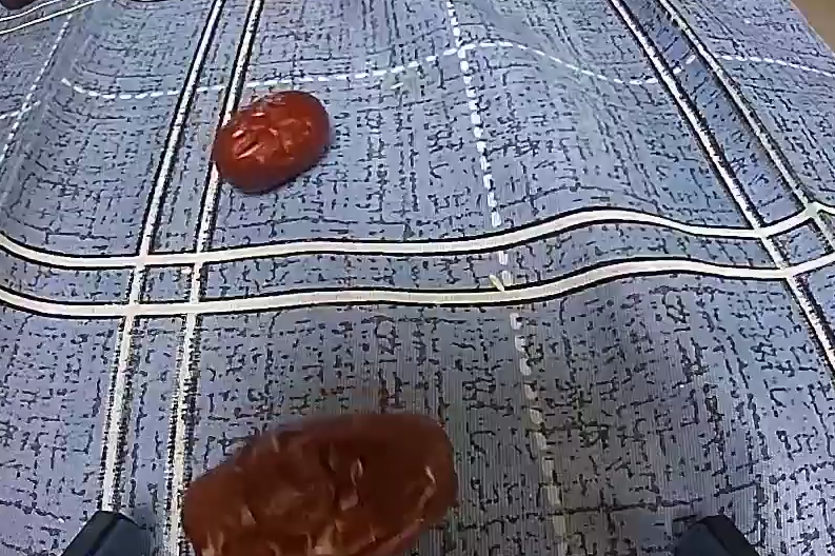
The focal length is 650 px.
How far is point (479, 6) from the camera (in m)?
0.20
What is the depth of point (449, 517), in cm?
11.5
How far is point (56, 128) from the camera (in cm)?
17.8
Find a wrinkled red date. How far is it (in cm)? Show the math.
Position in the image: (320, 501)
Edge pixels: (192, 548), (451, 450)
Apparent size = √((451 - 192)² + (548 - 450)²) = 277 px
Actual size ≈ 4.4 cm
Depth = focal length · actual size / apparent size = 650 · 4.4 / 277 = 10.3 cm
